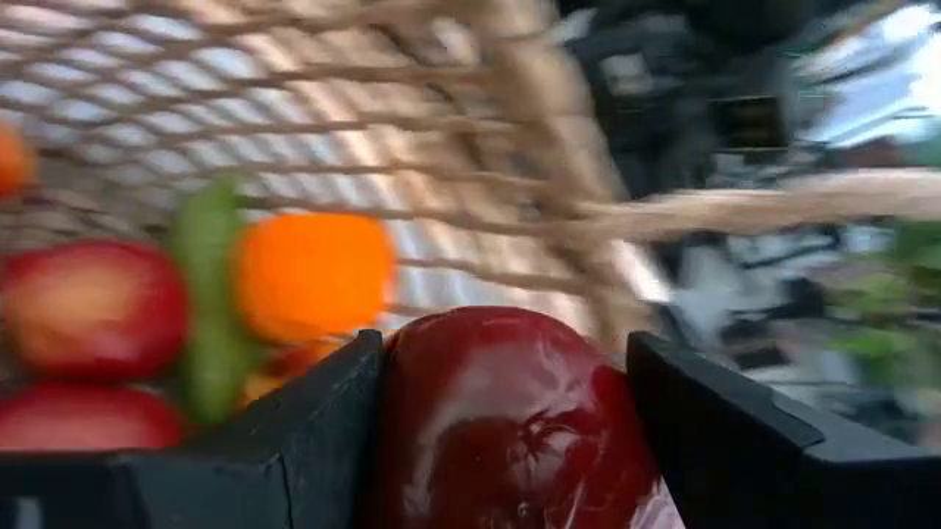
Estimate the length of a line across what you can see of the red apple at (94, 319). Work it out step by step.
Physical size ~ 5.2 cm
Opposite edges: (94, 241), (94, 379)
Apparent size = 379 - 241 = 138 px
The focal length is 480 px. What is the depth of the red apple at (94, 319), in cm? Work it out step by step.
Distance = focal length * physical size / apparent size = 480 * 5.2 / 138 = 18.1 cm
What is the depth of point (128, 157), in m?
0.234
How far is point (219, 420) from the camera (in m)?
0.197
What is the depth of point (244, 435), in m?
0.060
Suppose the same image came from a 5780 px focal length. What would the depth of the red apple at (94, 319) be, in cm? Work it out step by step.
Distance = focal length * physical size / apparent size = 5780 * 5.2 / 138 = 217.8 cm
